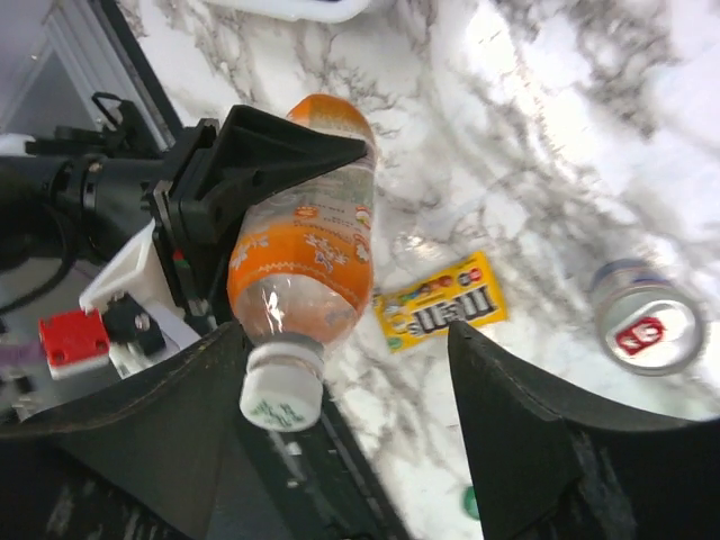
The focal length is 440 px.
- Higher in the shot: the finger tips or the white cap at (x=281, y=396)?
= the finger tips
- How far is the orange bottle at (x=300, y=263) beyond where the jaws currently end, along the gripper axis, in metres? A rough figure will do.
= 0.04
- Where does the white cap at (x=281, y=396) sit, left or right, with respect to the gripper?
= left
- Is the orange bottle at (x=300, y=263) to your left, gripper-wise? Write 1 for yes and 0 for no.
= 1
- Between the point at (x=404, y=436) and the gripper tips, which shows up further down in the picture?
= the point at (x=404, y=436)
